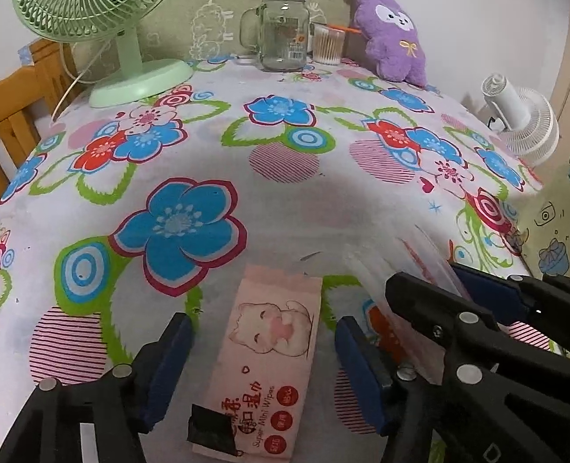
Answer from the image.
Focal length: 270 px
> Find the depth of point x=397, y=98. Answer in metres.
That's 0.344 metres.
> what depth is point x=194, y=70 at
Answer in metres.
Estimated at 0.378 metres.
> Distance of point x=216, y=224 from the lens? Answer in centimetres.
Its depth is about 16.0 centimetres.
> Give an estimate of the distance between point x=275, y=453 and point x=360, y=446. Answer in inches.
About 1.5 inches, straight-line.
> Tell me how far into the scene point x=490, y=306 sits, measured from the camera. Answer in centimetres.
It's roughly 9.3 centimetres from the lens.
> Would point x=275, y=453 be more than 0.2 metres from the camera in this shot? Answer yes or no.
No.
